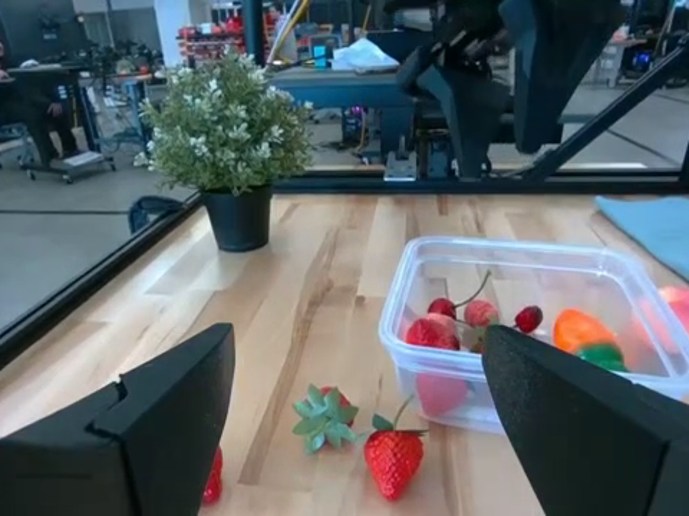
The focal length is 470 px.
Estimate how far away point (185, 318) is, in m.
0.426
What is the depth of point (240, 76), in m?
0.478
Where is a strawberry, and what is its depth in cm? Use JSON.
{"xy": [392, 450], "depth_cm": 25.5}
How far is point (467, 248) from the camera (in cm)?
40.2
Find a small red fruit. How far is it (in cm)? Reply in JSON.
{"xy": [530, 316], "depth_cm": 36.2}
